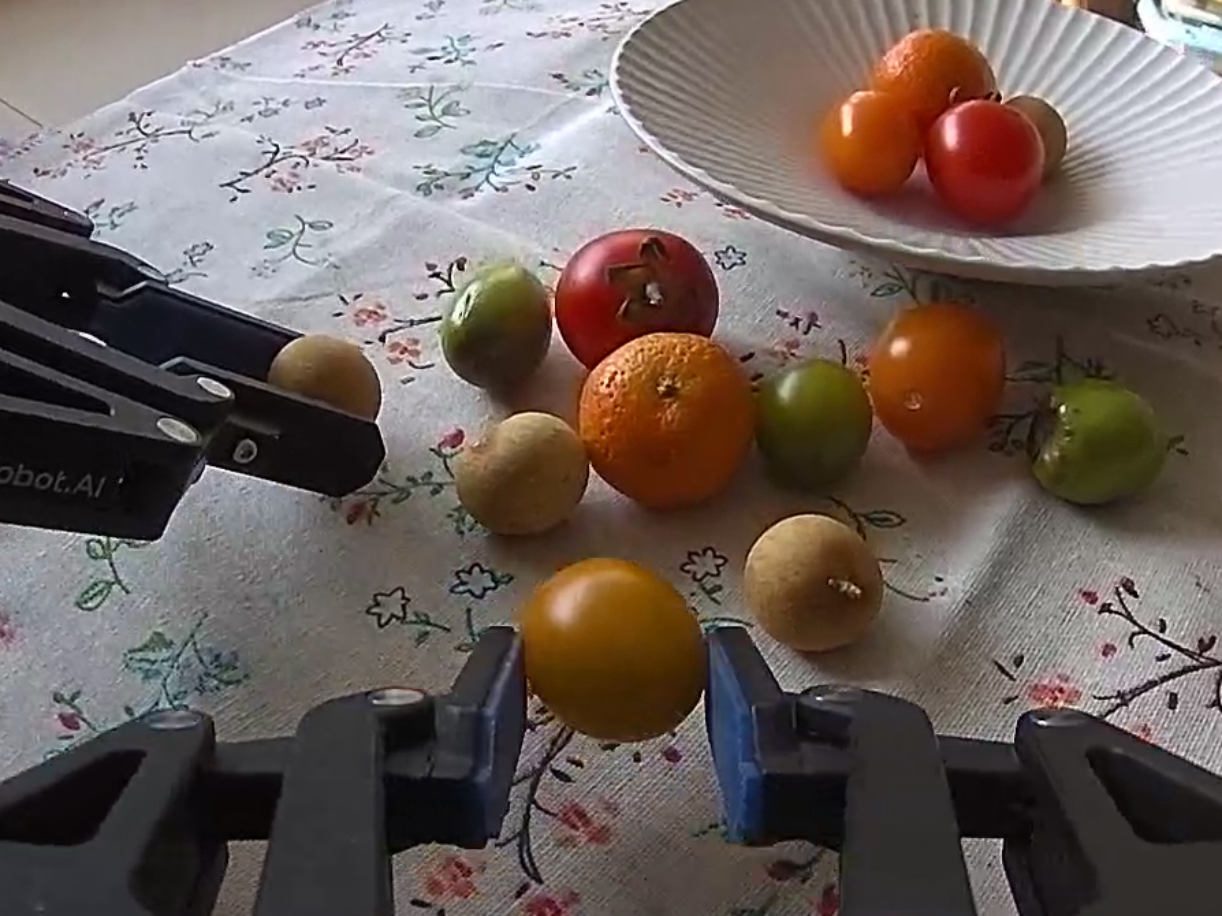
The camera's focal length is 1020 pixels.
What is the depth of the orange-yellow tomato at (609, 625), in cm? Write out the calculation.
True size ≈ 2.2 cm
Opposite edges: (600, 558), (627, 742)
Size in the image = sqrt((627 - 600)^2 + (742 - 558)^2) = 186 px
Depth = focal length * true size / size in the image = 1020 * 2.2 / 186 = 12.1 cm
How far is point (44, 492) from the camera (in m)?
0.112
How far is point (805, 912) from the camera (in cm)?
11.4
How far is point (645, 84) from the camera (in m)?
0.222
